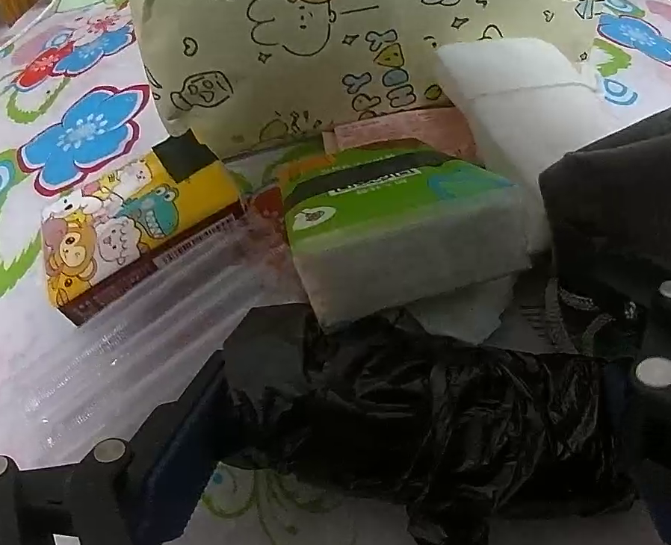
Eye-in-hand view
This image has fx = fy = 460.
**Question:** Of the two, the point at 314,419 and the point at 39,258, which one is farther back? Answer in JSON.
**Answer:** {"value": "point at 39,258"}

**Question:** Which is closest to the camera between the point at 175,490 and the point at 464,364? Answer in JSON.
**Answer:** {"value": "point at 175,490"}

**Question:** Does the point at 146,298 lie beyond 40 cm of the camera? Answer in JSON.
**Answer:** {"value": false}

